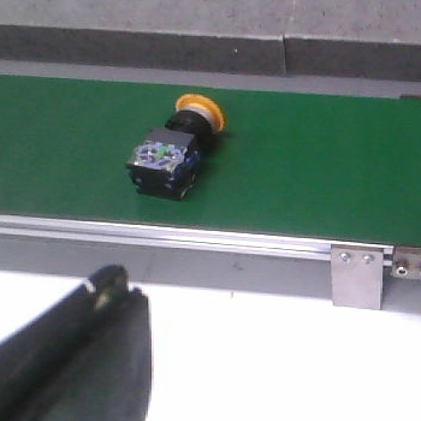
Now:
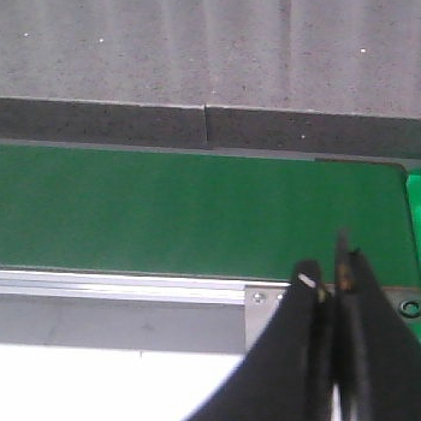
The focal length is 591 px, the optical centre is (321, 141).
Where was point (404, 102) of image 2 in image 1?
out of view
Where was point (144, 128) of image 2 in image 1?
[222, 58]
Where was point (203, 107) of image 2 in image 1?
[282, 38]
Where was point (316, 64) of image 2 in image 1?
out of view
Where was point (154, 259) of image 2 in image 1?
[240, 213]
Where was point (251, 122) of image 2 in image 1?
[332, 52]
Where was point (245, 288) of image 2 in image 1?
[332, 247]
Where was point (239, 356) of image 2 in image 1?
[329, 303]
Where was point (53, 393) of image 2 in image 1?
[152, 332]
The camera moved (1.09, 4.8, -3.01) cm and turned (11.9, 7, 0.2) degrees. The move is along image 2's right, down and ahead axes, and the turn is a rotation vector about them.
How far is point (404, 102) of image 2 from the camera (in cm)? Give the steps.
In image 1: out of view, so can't triangulate
Estimated depth ≈ 56.2 cm
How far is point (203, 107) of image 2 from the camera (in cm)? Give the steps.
In image 1: (282, 38)
Lens distortion: small
Without the rotation = (282, 38) rotated by (-11.9, -7, -0.2) degrees = (209, 162)
Disparity in y = 162 - 107 = 55 px
Pixels from centre = 162 - 141 = 21 px
Depth = (focal length * move down - pixels from centre * move ahead) / disparity = (591 * 4.8 - 21 * (-3.01)) / 55 = (2836.8 - (-63.21)) / 55 = 2900.01 / 55 = 52.7 cm
